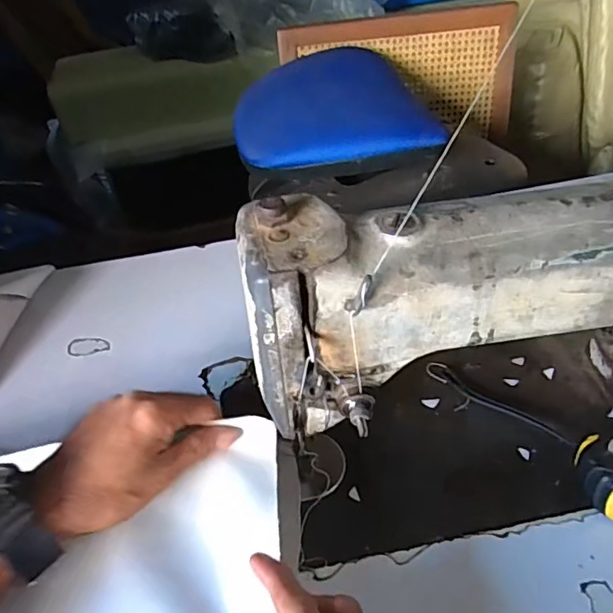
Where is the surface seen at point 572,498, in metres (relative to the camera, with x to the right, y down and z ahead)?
(0.209, 0.151, 0.413)

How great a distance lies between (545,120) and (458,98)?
0.525m

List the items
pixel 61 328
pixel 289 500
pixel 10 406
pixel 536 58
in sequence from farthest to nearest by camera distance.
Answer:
pixel 536 58 > pixel 61 328 > pixel 10 406 > pixel 289 500

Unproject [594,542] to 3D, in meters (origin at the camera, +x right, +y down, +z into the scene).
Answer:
(0.210, 0.172, 0.382)

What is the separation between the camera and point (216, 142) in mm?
1730

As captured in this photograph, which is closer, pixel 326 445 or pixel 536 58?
pixel 326 445

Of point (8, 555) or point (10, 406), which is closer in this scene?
point (8, 555)

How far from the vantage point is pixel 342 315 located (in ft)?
0.941

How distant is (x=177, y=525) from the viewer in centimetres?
35.9

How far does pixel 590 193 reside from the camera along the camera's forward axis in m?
0.313

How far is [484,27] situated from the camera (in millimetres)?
1079

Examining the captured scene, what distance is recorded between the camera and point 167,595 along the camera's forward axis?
338 millimetres

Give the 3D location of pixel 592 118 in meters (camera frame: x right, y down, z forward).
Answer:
(0.700, -0.462, 1.288)

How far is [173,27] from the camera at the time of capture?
159.0 cm

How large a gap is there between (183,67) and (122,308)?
49.33 inches

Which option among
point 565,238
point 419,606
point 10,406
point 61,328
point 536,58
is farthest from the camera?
point 536,58

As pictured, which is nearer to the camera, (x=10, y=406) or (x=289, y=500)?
(x=289, y=500)

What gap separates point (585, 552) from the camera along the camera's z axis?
1.241 ft

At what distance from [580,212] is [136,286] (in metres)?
0.498

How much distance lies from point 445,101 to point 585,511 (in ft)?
3.252

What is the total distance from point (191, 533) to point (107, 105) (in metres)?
1.566

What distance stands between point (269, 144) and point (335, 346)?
2.067 feet

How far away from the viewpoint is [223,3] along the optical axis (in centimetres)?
155.4
